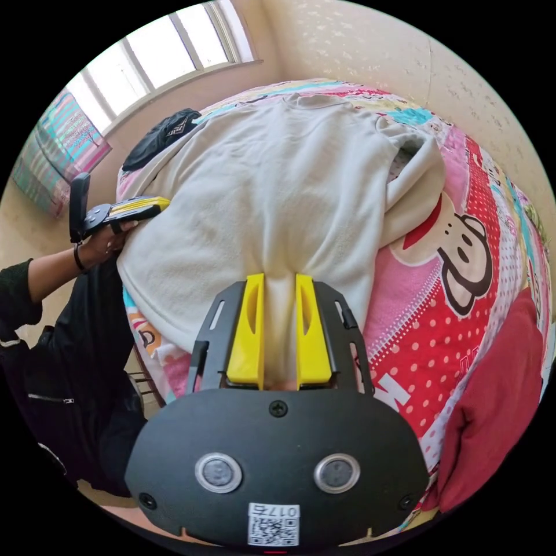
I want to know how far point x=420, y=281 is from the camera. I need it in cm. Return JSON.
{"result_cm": 13.5}

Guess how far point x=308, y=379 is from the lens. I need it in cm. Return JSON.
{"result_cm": 5.9}

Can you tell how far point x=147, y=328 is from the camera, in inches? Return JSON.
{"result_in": 5.6}

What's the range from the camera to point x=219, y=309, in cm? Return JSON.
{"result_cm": 9.2}

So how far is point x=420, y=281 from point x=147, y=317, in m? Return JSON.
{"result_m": 0.300}

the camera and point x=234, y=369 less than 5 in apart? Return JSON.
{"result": true}

